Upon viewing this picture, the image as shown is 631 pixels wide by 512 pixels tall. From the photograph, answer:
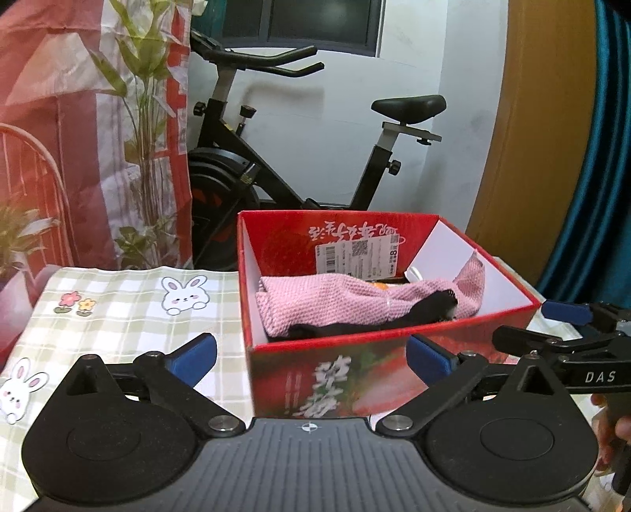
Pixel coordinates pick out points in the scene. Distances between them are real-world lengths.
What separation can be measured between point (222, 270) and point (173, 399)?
1159mm

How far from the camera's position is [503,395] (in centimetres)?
6.2

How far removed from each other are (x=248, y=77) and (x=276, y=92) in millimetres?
143

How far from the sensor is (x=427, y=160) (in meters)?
1.15

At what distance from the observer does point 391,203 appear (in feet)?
4.24

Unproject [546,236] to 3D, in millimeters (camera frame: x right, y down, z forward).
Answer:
(684, -91, 652)

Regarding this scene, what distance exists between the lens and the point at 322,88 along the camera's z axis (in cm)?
105.0

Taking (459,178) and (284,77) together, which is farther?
(284,77)

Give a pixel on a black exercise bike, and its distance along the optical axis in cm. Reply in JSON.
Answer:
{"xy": [263, 172], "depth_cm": 98.5}

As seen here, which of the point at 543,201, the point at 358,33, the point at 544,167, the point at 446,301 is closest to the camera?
the point at 446,301

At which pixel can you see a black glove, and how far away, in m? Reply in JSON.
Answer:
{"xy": [427, 310], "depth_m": 0.284}

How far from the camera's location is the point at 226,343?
34.4 centimetres

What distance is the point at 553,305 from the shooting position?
0.691 feet

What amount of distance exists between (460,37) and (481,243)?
2.644ft

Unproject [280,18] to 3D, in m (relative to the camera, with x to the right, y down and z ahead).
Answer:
(-0.136, -1.130, 0.978)

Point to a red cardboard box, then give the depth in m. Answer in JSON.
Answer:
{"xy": [355, 378], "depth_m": 0.224}

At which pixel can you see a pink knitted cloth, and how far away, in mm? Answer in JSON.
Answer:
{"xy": [335, 299], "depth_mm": 293}

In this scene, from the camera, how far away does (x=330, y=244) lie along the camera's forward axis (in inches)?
16.29

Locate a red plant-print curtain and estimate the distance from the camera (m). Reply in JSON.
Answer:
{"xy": [79, 138], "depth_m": 0.391}

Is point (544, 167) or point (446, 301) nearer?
point (446, 301)

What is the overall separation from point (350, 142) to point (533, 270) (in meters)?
0.87

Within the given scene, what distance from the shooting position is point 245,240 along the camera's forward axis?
0.32 m
